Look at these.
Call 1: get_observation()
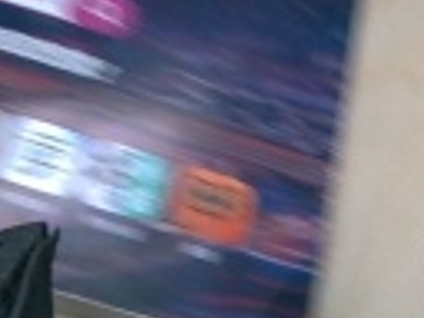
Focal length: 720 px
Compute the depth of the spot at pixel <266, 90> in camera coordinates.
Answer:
approx. 5.6 in
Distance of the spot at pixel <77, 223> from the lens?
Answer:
approx. 4.6 in
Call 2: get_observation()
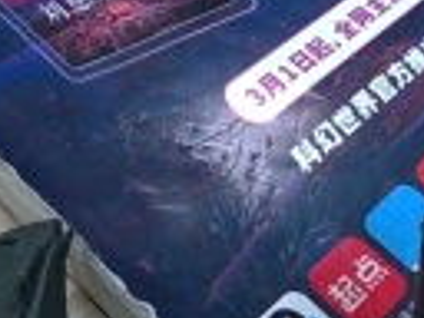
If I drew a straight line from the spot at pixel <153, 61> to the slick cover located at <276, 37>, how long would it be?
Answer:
approx. 1.0 in
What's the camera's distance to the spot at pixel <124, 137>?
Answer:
approx. 4.7 in
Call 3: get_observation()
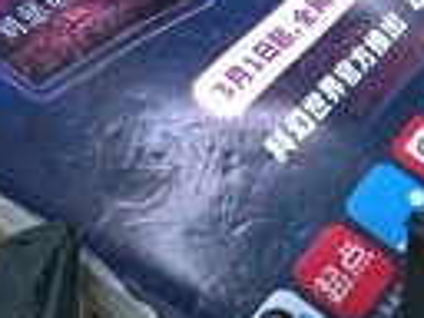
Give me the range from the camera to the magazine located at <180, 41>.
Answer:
approx. 4.8 in
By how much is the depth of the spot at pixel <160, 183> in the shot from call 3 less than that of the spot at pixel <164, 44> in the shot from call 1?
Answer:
1.5 in
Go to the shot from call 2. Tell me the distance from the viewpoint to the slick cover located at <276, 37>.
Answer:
approx. 5.4 in
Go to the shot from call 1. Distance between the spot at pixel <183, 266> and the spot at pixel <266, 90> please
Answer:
approx. 1.6 in
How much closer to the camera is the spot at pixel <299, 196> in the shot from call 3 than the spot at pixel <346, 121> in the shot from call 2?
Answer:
1.0 in
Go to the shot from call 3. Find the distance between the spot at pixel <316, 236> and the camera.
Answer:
approx. 4.0 in
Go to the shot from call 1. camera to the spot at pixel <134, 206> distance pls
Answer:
approx. 4.8 in
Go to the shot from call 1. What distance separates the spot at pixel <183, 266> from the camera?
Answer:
approx. 4.7 in
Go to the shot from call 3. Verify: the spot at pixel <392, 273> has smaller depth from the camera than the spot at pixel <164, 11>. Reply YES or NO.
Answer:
YES
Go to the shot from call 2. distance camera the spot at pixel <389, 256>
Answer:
approx. 4.5 in
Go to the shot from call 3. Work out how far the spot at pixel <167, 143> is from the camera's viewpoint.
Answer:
approx. 4.2 in
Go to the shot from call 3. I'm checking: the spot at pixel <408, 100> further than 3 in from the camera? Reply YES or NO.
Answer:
YES
